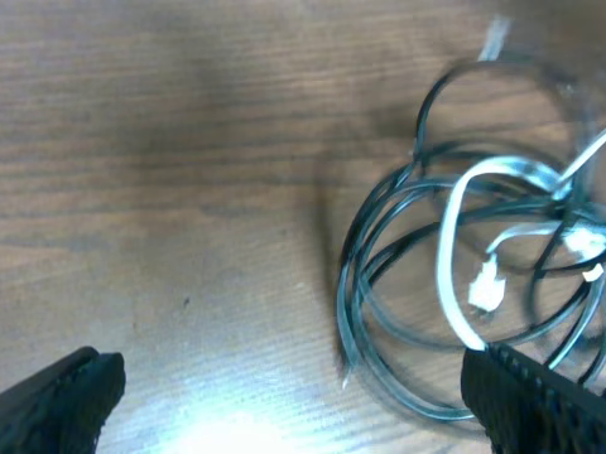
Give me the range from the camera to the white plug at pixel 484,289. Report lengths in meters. 0.295 m
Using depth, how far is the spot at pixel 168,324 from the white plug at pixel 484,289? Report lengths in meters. 0.217 m
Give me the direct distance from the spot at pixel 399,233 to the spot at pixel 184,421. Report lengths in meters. 0.180 m
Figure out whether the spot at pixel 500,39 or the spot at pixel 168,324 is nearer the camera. the spot at pixel 168,324
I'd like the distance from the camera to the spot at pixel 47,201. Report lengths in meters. 0.235 m
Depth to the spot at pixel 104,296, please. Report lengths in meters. 0.234 m
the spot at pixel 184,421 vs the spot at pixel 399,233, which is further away the spot at pixel 399,233
